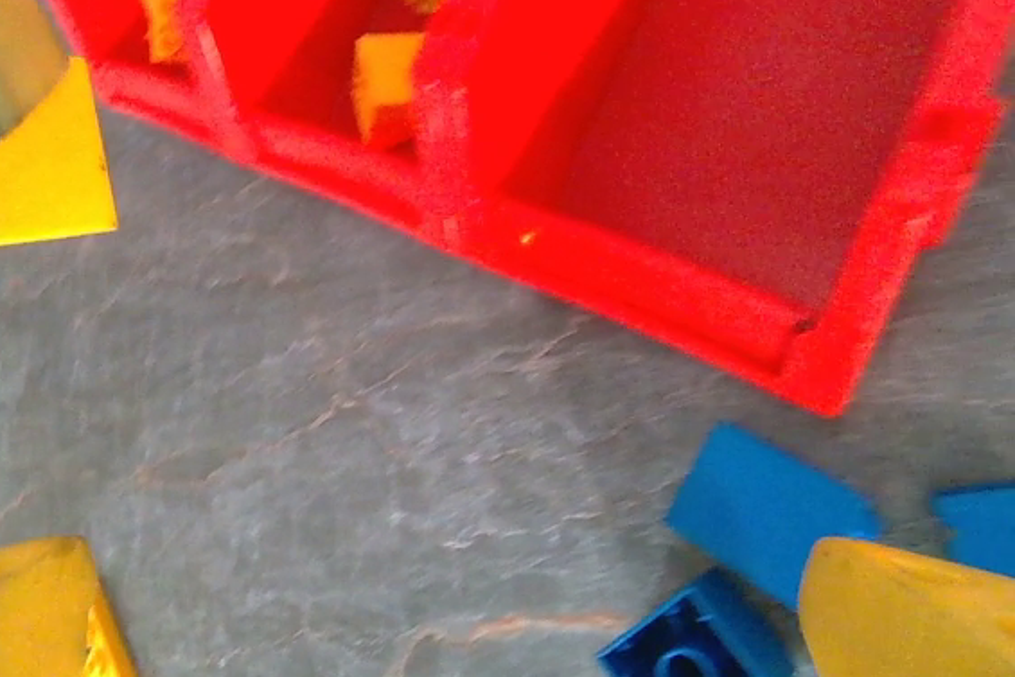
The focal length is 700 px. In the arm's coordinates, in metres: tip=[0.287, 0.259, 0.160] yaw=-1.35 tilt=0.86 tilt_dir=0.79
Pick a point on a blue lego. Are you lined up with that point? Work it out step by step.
Blue lego: pixel (753, 503)
Spot straight below the gripper: (672, 524)
Error right in the picture ≈ 0.020 m
Error up in the picture ≈ 0.006 m
Picture right, in the arm's axes = (cos(yaw), sin(yaw)) = (cos(-1.35), sin(-1.35)) = (0.219, -0.976)
Picture up, in the arm's axes = (-sin(yaw), cos(yaw)) = (0.976, 0.219)
Move = error right * picture right + error up * picture up = 0.020 * (0.219, -0.976) + 0.006 * (0.976, 0.219) = (0.010, -0.018) m
Target = tip + move = (0.287, 0.259) + (0.010, -0.018) = (0.297, 0.241) m
Distance to move = sqrt(0.010^2 + (-0.018)^2) = 0.021 m
Lined up (within 0.02 m)? 0.021 >= 0.02, so no
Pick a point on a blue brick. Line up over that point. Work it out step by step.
Blue brick: pixel (976, 512)
Spot straight below the gripper: (672, 524)
Error right in the picture ≈ 0.066 m
Error up in the picture ≈ 0.005 m
Picture right, in the arm's axes = (cos(yaw), sin(yaw)) = (cos(-1.35), sin(-1.35)) = (0.219, -0.976)
Picture up, in the arm's axes = (-sin(yaw), cos(yaw)) = (0.976, 0.219)
Move = error right * picture right + error up * picture up = 0.066 * (0.219, -0.976) + 0.005 * (0.976, 0.219) = (0.019, -0.063) m
Target = tip + move = (0.287, 0.259) + (0.019, -0.063) = (0.306, 0.196) m
Distance to move = sqrt(0.019^2 + (-0.063)^2) = 0.066 m
Lined up already (within 0.02 m)? 0.066 >= 0.02, so no
